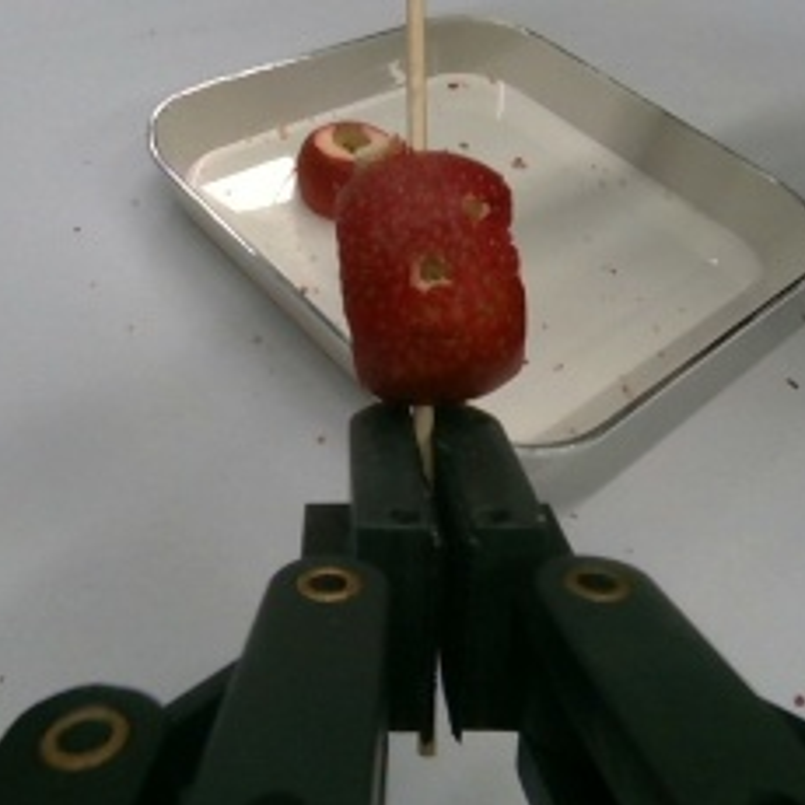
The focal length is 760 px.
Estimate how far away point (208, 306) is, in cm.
19.1
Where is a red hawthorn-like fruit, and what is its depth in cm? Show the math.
Pixel: (428, 257)
Endpoints: (417, 150), (445, 401)
Size in the image = sqrt((445 - 417)**2 + (401 - 150)**2) = 253 px
Physical size ~ 2.6 cm
Distance from the camera = focal length * physical size / size in the image = 760 * 2.6 / 253 = 7.8 cm
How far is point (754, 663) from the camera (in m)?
0.148
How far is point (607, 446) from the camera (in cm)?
17.7
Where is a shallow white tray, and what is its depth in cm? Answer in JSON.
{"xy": [670, 243], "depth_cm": 22.4}
